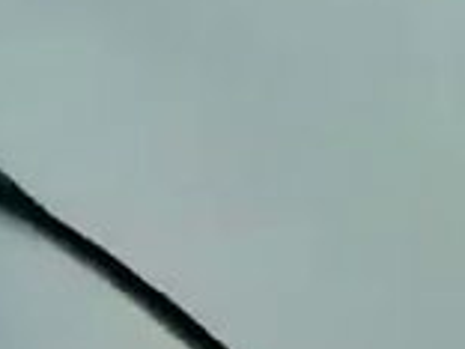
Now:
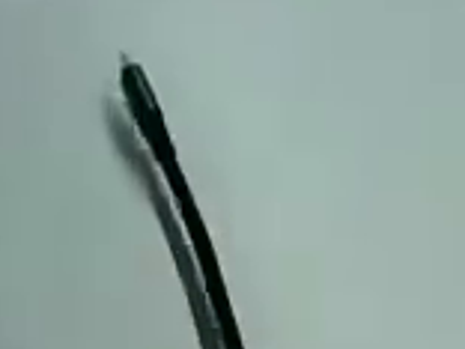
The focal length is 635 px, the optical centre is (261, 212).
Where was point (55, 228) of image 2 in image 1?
out of view
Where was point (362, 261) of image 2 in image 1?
[237, 222]
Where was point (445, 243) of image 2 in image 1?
[299, 201]
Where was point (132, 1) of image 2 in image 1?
[5, 44]
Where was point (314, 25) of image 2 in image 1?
[160, 49]
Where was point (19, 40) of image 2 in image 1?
out of view
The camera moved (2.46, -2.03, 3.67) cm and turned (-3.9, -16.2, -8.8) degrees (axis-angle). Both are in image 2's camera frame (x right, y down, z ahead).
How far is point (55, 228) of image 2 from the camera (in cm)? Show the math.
Match in image 1: out of view, so can't triangulate
Depth by eye ≈ 16.2 cm
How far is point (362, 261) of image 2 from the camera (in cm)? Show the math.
Match in image 1: (237, 222)
Lens distortion: small
With the camera's turn undone = (237, 222) rotated by (3.9, 16.2, 8.8) degrees = (421, 189)
Disparity in y = 189 − 261 = -72 px
Pixels from centre = 189 − 212 = -23 px
Depth = (focal length × move down − pixels from centre × move ahead) / disparity = (635 × (-2.03) − (-23) × 3.67) / (-72) = (-1289.05 − (-84.41)) / (-72) = -1204.64 / (-72) = 16.7 cm
